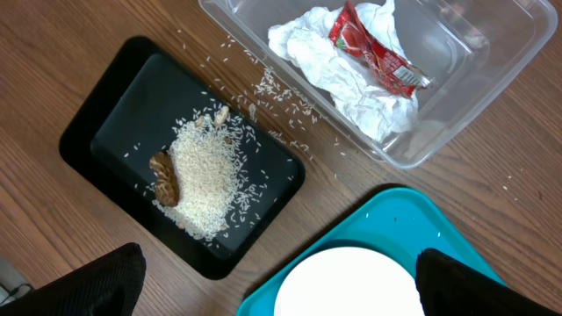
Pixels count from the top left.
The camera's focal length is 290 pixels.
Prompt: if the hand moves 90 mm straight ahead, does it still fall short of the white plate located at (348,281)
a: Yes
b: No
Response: a

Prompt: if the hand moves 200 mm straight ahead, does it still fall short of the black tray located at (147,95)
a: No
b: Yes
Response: b

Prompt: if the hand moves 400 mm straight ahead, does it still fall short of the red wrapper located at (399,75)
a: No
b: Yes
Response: a

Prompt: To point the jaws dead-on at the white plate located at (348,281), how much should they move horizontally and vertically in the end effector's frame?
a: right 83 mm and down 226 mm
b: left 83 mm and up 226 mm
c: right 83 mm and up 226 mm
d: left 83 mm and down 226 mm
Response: a

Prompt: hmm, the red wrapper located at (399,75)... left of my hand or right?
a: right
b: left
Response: a

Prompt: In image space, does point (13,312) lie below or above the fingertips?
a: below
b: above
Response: a

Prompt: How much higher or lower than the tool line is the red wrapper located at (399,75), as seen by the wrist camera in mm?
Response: Up 20 mm

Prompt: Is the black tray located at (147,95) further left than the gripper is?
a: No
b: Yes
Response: b

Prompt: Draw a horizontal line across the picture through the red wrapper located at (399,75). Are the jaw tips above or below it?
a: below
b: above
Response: a

